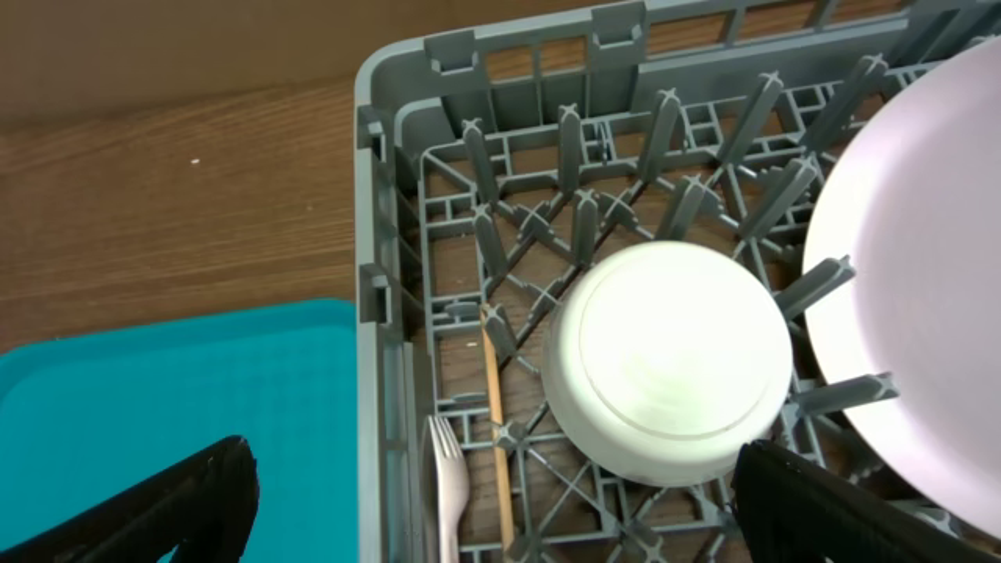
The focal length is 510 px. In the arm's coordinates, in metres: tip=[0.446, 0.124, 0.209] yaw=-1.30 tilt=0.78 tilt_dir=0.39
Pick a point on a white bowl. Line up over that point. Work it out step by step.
White bowl: at (674, 368)
Going straight down, the gripper lands at: (538, 464)
Gap right in the picture ≈ 0.062 m
Gap up in the picture ≈ 0.039 m
Picture right, in the arm's axes = (cos(yaw), sin(yaw)) = (cos(-1.30), sin(-1.30)) = (0.267, -0.964)
Picture up, in the arm's axes = (-sin(yaw), cos(yaw)) = (0.964, 0.267)
Move = gap right × picture right + gap up × picture up = 0.062 × (0.267, -0.964) + 0.039 × (0.964, 0.267) = (0.054, -0.049) m
Target = tip + move = (0.446, 0.124) + (0.054, -0.049) = (0.500, 0.075) m
Length of the move = √(0.054² + (-0.049)²) = 0.073 m
Already lined up (within 0.02 m)? 0.073 ≥ 0.02, so no
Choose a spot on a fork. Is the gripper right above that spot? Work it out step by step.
Fork: at (449, 485)
Going straight down, the gripper lands at: (538, 464)
Gap right in the picture ≈ -0.044 m
Gap up in the picture ≈ -0.010 m
Picture right, in the arm's axes = (cos(yaw), sin(yaw)) = (cos(-1.30), sin(-1.30)) = (0.267, -0.964)
Picture up, in the arm's axes = (-sin(yaw), cos(yaw)) = (0.964, 0.267)
Move = gap right × picture right + gap up × picture up = -0.044 × (0.267, -0.964) + (-0.010) × (0.964, 0.267) = (-0.021, 0.040) m
Target = tip + move = (0.446, 0.124) + (-0.021, 0.040) = (0.425, 0.164) m
Length of the move = √((-0.021)² + 0.040²) = 0.045 m
Lined up (within 0.02 m)? 0.045 ≥ 0.02, so no
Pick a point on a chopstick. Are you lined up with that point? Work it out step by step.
Chopstick: at (498, 438)
Going straight down, the gripper lands at: (538, 464)
Gap right in the picture ≈ -0.020 m
Gap up in the picture ≈ 0.014 m
Picture right, in the arm's axes = (cos(yaw), sin(yaw)) = (cos(-1.30), sin(-1.30)) = (0.267, -0.964)
Picture up, in the arm's axes = (-sin(yaw), cos(yaw)) = (0.964, 0.267)
Move = gap right × picture right + gap up × picture up = -0.020 × (0.267, -0.964) + 0.014 × (0.964, 0.267) = (0.008, 0.023) m
Target = tip + move = (0.446, 0.124) + (0.008, 0.023) = (0.454, 0.147) m
Length of the move = √(0.008² + 0.023²) = 0.024 m
Lined up (within 0.02 m)? 0.024 ≥ 0.02, so no
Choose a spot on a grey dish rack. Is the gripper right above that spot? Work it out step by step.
Grey dish rack: at (377, 186)
Going straight down, the gripper lands at: (538, 464)
Gap right in the picture ≈ -0.078 m
Gap up in the picture ≈ 0.138 m
Picture right, in the arm's axes = (cos(yaw), sin(yaw)) = (cos(-1.30), sin(-1.30)) = (0.267, -0.964)
Picture up, in the arm's axes = (-sin(yaw), cos(yaw)) = (0.964, 0.267)
Move = gap right × picture right + gap up × picture up = -0.078 × (0.267, -0.964) + 0.138 × (0.964, 0.267) = (0.112, 0.112) m
Target = tip + move = (0.446, 0.124) + (0.112, 0.112) = (0.558, 0.236) m
Length of the move = √(0.112² + 0.112²) = 0.158 m
Lined up (within 0.02 m)? 0.158 ≥ 0.02, so no
